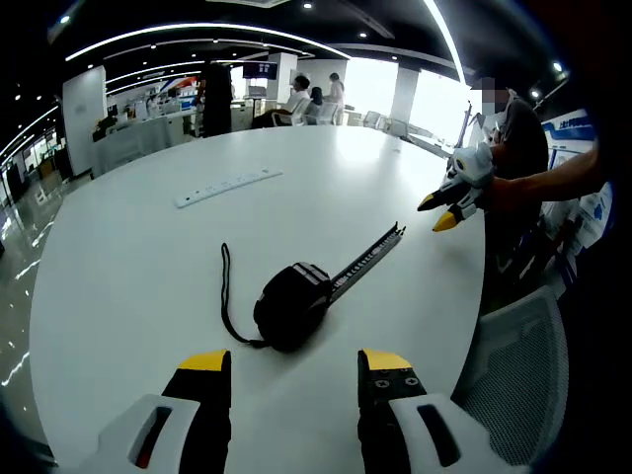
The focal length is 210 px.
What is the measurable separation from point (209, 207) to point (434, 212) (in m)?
0.56

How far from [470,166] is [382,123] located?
449.0 centimetres

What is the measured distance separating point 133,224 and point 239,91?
5.05m

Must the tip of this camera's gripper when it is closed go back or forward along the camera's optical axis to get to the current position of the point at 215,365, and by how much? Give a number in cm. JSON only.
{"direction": "back", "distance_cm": 3.3}

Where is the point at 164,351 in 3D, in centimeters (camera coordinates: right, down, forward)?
(-17.3, 12.5, 19.3)

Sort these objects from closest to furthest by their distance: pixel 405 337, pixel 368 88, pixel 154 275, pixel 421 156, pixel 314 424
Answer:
pixel 314 424 → pixel 405 337 → pixel 154 275 → pixel 421 156 → pixel 368 88

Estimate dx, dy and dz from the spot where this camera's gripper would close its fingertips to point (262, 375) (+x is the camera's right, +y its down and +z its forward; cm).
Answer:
(-5.0, 7.9, 8.0)

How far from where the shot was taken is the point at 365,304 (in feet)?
0.89

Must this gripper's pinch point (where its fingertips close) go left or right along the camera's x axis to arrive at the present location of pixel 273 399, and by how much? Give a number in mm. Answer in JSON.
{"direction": "left", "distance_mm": 37}

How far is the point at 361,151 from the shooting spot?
77.9cm

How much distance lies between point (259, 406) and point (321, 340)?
107 millimetres

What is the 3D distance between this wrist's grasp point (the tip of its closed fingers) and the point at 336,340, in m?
0.13

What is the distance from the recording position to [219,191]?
1.493 ft

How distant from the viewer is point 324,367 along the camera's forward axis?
8.18 inches

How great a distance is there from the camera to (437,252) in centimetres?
36.4

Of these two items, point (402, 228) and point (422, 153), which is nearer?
point (402, 228)

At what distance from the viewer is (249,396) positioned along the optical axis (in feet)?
0.58

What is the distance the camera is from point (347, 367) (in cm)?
20.8

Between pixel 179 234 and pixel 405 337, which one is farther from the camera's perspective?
pixel 179 234

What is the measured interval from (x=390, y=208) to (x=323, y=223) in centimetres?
18.5

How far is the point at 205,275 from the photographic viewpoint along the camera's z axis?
0.28 m

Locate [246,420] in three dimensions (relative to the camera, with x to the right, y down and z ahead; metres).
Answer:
(-0.060, 0.175, 0.156)

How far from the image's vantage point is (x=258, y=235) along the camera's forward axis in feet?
1.16

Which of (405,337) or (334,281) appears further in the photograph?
(334,281)

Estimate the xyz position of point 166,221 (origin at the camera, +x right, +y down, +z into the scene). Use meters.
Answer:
(-0.286, -0.057, 0.363)

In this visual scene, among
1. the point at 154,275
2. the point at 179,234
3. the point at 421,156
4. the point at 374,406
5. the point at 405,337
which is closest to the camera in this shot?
the point at 374,406
